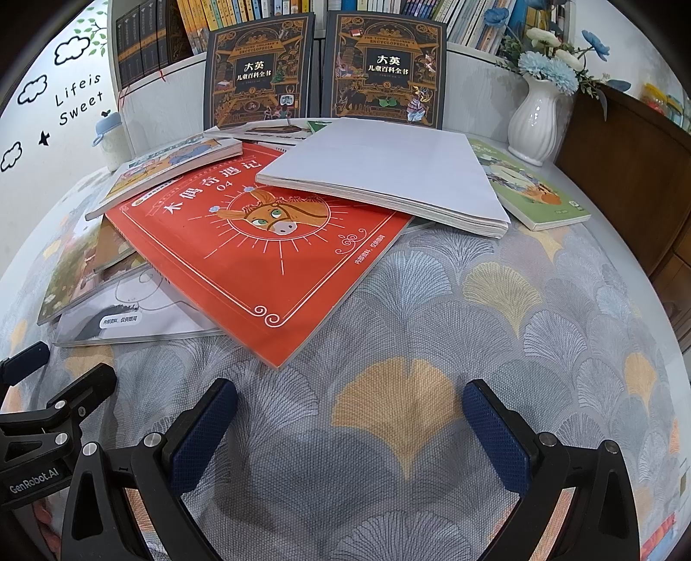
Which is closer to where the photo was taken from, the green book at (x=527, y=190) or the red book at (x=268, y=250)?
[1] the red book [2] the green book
[1] the red book
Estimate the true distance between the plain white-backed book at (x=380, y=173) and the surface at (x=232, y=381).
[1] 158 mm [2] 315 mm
[1] 158 mm
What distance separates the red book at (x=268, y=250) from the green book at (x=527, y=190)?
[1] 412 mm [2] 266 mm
[2] 266 mm
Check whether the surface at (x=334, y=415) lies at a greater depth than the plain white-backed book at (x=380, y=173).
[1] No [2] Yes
[1] No
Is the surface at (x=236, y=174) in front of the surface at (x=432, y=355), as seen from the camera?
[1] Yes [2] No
[2] No
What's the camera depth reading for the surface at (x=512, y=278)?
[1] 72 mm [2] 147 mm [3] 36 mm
[2] 147 mm
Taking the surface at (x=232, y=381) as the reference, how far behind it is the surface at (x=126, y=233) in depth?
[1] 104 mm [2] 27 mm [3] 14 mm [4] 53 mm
[2] 27 mm
